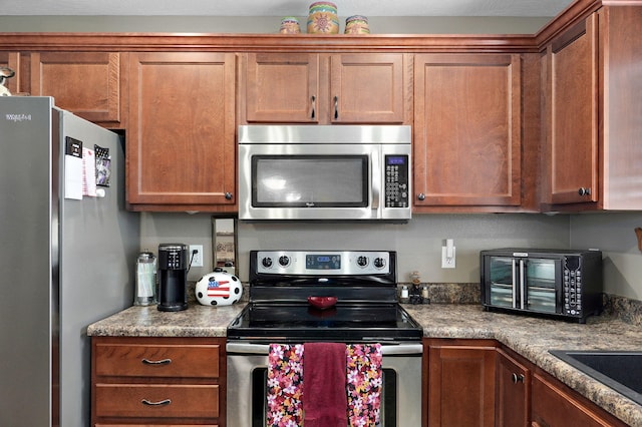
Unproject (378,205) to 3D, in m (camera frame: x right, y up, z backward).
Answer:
(0.28, 0.04, -2.18)

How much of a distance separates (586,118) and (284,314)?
1554 mm

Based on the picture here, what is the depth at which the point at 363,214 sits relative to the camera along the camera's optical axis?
7.18 feet

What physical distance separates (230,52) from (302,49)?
0.35 m

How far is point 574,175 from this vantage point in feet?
6.18

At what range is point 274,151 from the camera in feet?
7.17

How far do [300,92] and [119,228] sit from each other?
1118 mm

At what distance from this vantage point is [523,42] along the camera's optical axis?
220cm

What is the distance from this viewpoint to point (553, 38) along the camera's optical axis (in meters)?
2.06

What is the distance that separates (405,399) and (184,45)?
6.27ft

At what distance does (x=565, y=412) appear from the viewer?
1390 millimetres

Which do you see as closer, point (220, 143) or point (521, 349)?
point (521, 349)

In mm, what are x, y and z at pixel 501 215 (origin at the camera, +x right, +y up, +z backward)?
(996, -8, -2525)

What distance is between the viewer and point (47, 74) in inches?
87.3

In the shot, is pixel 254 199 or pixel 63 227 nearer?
pixel 63 227

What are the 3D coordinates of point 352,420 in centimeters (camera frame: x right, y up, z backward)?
(13, -83, -183)

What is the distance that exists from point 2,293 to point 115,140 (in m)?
0.84

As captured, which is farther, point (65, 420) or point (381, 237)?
point (381, 237)

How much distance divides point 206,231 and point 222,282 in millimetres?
364

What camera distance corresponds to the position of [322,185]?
2197mm

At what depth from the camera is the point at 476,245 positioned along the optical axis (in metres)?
2.54
